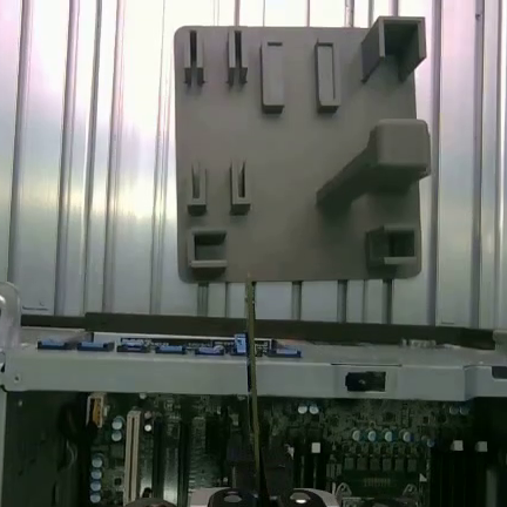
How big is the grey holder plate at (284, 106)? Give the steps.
True size: about 21.5 cm
Edges: (300, 29), (305, 280)
Size in the image = sqrt((305 - 300)^2 + (280 - 29)^2) = 251 px
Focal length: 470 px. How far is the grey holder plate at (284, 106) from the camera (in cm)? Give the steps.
Distance = focal length * true size / size in the image = 470 * 21.5 / 251 = 40.3 cm
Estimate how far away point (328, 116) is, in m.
0.393
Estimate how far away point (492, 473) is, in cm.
37.7
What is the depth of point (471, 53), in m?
0.413
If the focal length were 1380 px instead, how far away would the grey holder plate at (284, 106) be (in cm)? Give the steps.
Distance = focal length * true size / size in the image = 1380 * 21.5 / 251 = 118.2 cm
